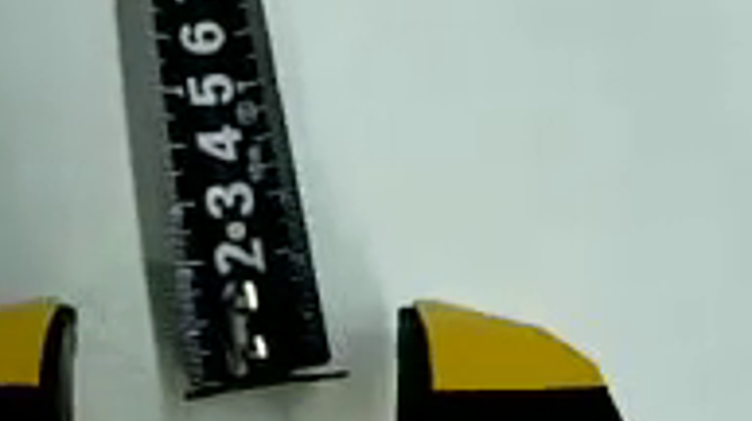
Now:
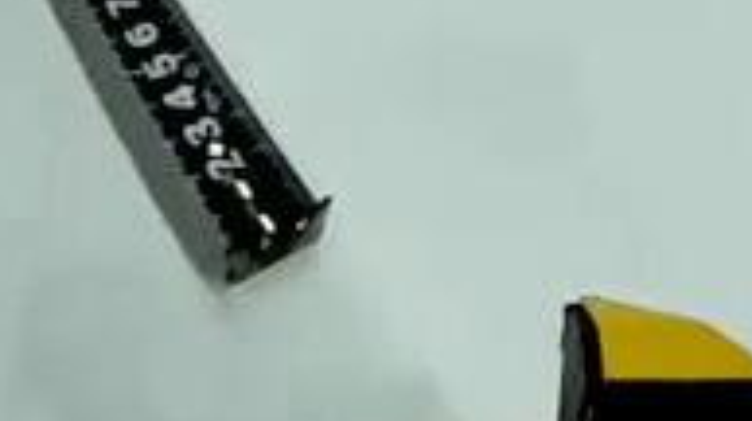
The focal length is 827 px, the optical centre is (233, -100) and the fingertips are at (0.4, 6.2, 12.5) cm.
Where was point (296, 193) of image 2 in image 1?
[311, 330]
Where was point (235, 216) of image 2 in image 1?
[223, 327]
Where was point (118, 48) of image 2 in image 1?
[166, 50]
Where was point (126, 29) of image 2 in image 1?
[185, 24]
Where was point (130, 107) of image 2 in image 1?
[153, 133]
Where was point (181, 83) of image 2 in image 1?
[227, 124]
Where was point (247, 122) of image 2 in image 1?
[287, 209]
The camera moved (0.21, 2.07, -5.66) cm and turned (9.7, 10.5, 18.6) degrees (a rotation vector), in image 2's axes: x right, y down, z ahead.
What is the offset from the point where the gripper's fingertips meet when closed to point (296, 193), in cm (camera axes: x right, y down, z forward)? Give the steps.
Same point in image 1: (311, 330)
Lens distortion: noticeable, but triangulation still works here
Corrected for the turn = (311, 330) rotated by (-9.7, -10.5, -18.6) degrees = (331, 486)
Disparity in y = 486 - 193 = 293 px
Pixels from centre = 486 - (-100) = 586 px
Depth = (focal length · move down - pixels from centre · move ahead) / disparity = (827 · 2.07 - 586 · (-5.66)) / 293 = (1711.89 - (-3316.76)) / 293 = 5028.65 / 293 = 17.2 cm
Right of the camera ≈ 1.4 cm
Down from the camera ≈ 6.4 cm
Offset = (right, down, depth) - fingertips = (1.4, 6.4, 17.2) - (0.4, 6.2, 12.5) = (1.0, 0.2, 4.7) cm
Would the fingertips close on that exact spot? no
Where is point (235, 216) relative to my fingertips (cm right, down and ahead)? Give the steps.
Same point in image 1: (223, 327)
Lens distortion: noticeable, but triangulation still works here
Corrected for the turn = (223, 327) rotated by (-9.7, -10.5, -18.6) degrees = (241, 527)
Disparity in y = 527 - 216 = 311 px
Pixels from centre = 527 - (-100) = 627 px
Depth = (focal length · move down - pixels from centre · move ahead) / disparity = (827 · 2.07 - 627 · (-5.66)) / 311 = (1711.89 - (-3548.82)) / 311 = 5260.71 / 311 = 16.9 cm
Right of the camera ≈ 0.1 cm
Down from the camera ≈ 6.8 cm
Offset = (right, down, depth) - fingertips = (0.1, 6.8, 16.9) - (0.4, 6.2, 12.5) = (-0.3, 0.6, 4.4) cm
Would the fingertips close on that exact spot? no
